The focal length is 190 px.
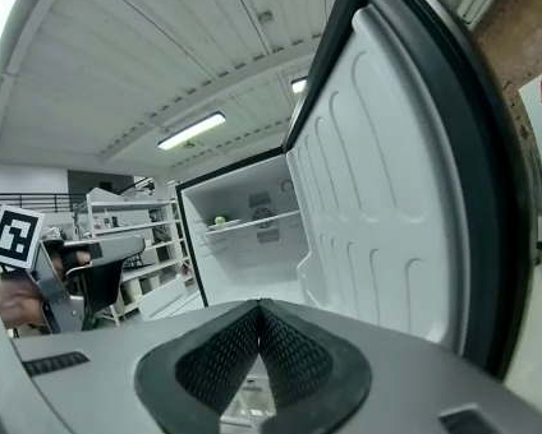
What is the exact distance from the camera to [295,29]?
148.7 cm

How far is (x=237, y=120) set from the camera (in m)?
3.158

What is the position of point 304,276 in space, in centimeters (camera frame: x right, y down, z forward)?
(7.2, 12.7, 40.1)

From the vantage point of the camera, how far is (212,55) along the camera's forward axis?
1603 mm

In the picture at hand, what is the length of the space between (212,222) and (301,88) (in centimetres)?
216.2

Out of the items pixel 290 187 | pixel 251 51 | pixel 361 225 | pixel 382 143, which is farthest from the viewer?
pixel 251 51

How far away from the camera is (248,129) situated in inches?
143.24

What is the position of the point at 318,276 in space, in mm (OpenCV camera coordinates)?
(102, 127, 398)

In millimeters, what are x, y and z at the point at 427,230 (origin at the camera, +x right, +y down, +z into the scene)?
(99, 10, 104)

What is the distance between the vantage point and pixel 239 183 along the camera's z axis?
66.3 cm

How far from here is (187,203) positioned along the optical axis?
598 millimetres

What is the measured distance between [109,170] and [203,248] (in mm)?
3801

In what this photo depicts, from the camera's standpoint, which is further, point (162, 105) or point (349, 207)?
point (162, 105)

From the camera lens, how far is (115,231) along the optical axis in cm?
258.0

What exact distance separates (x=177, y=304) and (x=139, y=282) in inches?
98.16

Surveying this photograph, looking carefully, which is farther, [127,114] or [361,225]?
[127,114]

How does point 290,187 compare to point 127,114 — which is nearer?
point 290,187

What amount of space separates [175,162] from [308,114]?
4.661 m

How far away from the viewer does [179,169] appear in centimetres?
437.3

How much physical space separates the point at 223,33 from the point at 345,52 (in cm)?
208.7

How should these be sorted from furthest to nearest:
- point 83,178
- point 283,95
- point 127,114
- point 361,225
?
point 83,178, point 283,95, point 127,114, point 361,225

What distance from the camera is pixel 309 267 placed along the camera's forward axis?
15.81 inches

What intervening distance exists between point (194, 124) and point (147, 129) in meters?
0.790
